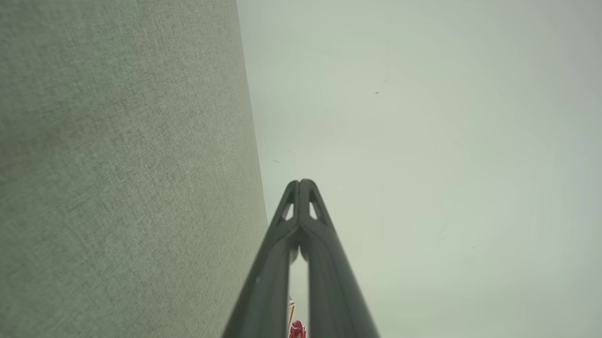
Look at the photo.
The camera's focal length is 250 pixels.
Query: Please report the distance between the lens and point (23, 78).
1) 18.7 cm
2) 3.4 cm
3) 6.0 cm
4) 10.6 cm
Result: 4
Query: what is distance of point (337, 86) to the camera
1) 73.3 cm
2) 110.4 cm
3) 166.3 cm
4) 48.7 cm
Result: 4
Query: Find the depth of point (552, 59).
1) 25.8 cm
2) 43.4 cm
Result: 2
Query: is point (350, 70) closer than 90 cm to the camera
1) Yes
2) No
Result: 1
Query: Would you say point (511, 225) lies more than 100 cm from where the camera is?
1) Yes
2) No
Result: 2
